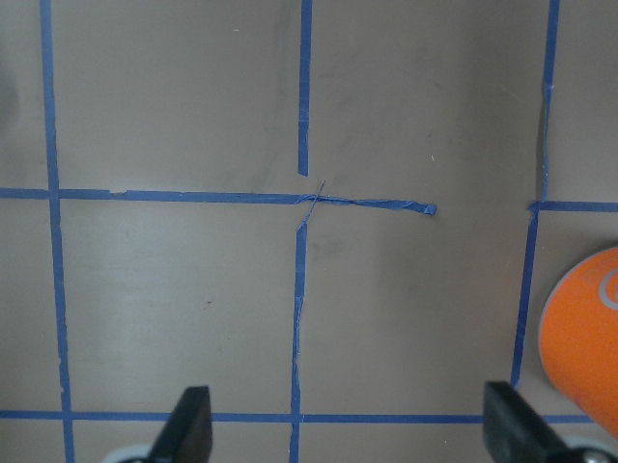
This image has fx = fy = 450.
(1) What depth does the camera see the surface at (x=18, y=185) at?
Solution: 43.6 centimeters
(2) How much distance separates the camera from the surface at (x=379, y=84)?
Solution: 43.1 centimeters
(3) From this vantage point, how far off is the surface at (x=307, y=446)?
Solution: 48.7 centimeters
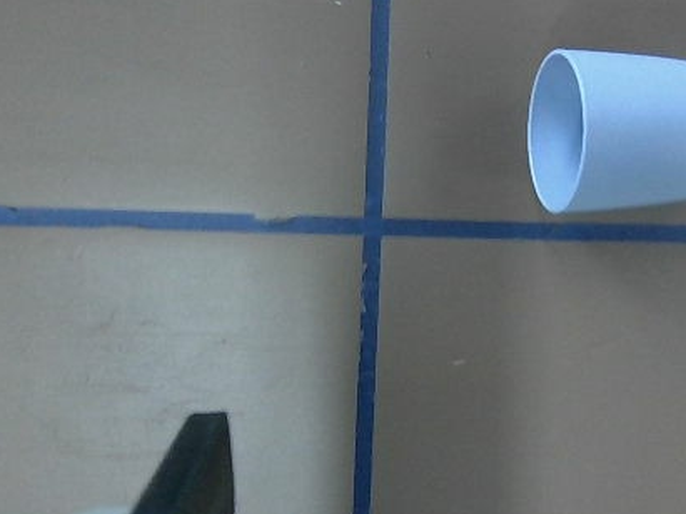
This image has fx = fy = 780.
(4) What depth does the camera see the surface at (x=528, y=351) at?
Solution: 43.2 centimeters
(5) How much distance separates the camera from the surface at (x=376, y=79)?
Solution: 41.1 centimeters
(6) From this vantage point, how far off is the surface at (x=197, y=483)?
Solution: 12.7 centimeters
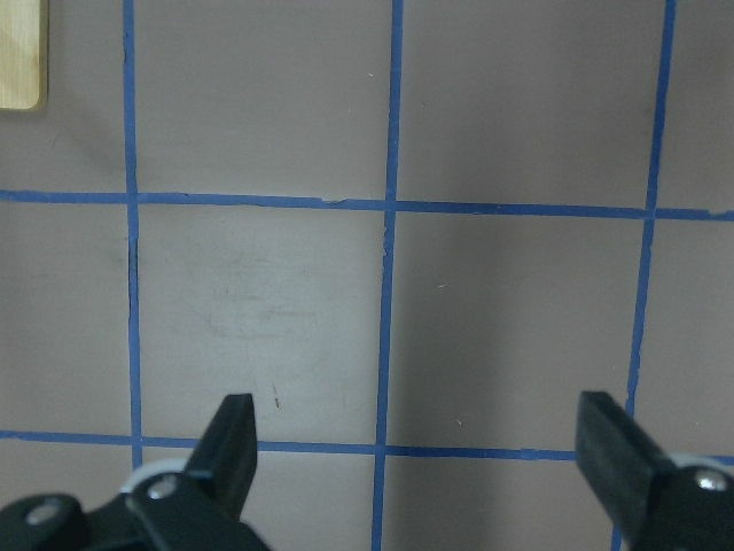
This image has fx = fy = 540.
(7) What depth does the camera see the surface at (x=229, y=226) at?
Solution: 49.9 centimeters
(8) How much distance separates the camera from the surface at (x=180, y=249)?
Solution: 50.2 centimeters
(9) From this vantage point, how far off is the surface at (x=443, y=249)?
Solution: 49.9 centimeters
